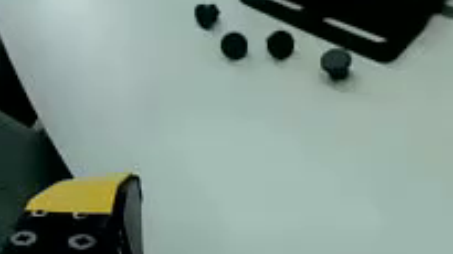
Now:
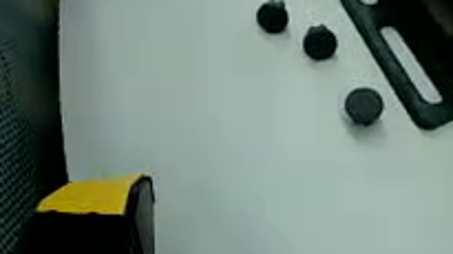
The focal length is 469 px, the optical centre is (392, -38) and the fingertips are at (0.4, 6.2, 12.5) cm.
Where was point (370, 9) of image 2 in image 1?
[303, 12]
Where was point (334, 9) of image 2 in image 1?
[276, 24]
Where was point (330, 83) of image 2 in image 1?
[299, 67]
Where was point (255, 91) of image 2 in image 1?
[240, 97]
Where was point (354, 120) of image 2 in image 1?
[332, 75]
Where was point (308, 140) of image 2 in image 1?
[302, 106]
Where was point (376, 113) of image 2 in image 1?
[346, 64]
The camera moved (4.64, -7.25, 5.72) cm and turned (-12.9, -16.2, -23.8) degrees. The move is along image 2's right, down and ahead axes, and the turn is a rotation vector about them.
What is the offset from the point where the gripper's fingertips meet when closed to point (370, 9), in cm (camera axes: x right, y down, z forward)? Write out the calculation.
Match in image 1: (303, 12)
Lens distortion: small
With the camera's turn undone = (303, 12) rotated by (12.9, 16.2, 23.8) degrees = (443, -104)
Parallax in y = -104 - 9 = -113 px
Pixels from centre = -104 - (-38) = -66 px
Depth = (focal length · move down - pixels from centre · move ahead) / parallax = (469 · (-7.25) - (-66) · 5.72) / (-113) = (-3400.25 - (-377.52)) / (-113) = -3022.73 / (-113) = 26.7 cm
Right of the camera = (x - centre x) · depth / focal length = (370 - 392) · 26.7 / 469 = -1.3 cm
Down from the camera = (y - centre y) · depth / focal length = (9 - (-38)) · 26.7 / 469 = 2.7 cm
Offset = (right, down, depth) - fingertips = (-1.3, 2.7, 26.7) - (0.4, 6.2, 12.5) = (-1.7, -3.5, 14.2) cm
Between the fingers? no
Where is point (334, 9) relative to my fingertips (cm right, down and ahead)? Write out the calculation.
Match in image 1: (276, 24)
Lens distortion: small
With the camera's turn undone = (276, 24) rotated by (12.9, 16.2, 23.8) degrees = (415, -104)
Parallax in y = -104 - 9 = -113 px
Pixels from centre = -104 - (-38) = -66 px
Depth = (focal length · move down - pixels from centre · move ahead) / parallax = (469 · (-7.25) - (-66) · 5.72) / (-113) = (-3400.25 - (-377.52)) / (-113) = -3022.73 / (-113) = 26.7 cm
Right of the camera = (x - centre x) · depth / focal length = (334 - 392) · 26.7 / 469 = -3.3 cm
Down from the camera = (y - centre y) · depth / focal length = (9 - (-38)) · 26.7 / 469 = 2.7 cm
Offset = (right, down, depth) - fingertips = (-3.3, 2.7, 26.7) - (0.4, 6.2, 12.5) = (-3.7, -3.5, 14.2) cm
Between the fingers? no
